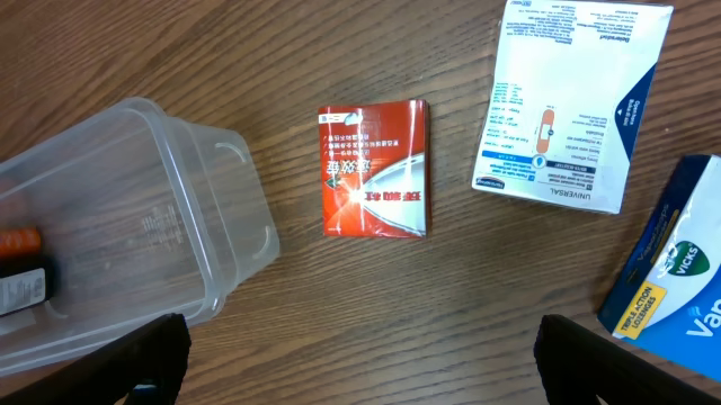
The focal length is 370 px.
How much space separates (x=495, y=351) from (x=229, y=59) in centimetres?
30.0

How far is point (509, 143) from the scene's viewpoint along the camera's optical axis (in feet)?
0.67

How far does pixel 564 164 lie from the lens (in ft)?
0.66

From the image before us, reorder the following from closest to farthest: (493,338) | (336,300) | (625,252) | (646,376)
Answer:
(646,376) < (625,252) < (493,338) < (336,300)

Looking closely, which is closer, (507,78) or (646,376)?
(646,376)

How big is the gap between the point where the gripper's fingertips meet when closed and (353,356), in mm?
215

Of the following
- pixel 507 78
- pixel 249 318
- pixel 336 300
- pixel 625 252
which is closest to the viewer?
pixel 507 78

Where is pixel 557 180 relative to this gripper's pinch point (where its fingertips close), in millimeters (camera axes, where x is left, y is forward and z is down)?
(-111, 107, -46)

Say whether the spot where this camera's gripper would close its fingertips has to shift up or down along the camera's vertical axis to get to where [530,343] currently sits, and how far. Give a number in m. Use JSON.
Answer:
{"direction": "down", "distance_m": 0.064}

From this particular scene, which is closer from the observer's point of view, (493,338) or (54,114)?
(493,338)

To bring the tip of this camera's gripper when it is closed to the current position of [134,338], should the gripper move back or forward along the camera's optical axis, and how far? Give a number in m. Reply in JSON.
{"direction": "back", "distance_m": 0.019}

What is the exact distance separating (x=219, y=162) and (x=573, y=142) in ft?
0.71

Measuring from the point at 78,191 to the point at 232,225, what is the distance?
0.742 feet

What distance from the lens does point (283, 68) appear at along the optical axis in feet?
0.92

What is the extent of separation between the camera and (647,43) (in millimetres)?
186

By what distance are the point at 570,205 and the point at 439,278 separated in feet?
0.33

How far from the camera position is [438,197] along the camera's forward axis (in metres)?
0.26

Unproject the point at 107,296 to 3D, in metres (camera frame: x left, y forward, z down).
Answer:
(0.246, 0.357, 0.094)

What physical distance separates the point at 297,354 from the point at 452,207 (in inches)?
6.96

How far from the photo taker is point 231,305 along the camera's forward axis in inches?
12.51

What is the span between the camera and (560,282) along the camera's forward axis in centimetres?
24.2

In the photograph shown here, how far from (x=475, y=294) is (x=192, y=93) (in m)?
0.28

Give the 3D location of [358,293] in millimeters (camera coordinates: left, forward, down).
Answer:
(-1, 283, 71)

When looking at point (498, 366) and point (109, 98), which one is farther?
point (109, 98)

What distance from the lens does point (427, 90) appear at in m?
0.25

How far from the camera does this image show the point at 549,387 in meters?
0.09

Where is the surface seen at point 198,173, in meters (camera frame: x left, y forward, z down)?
(0.092, 0.213, -0.016)
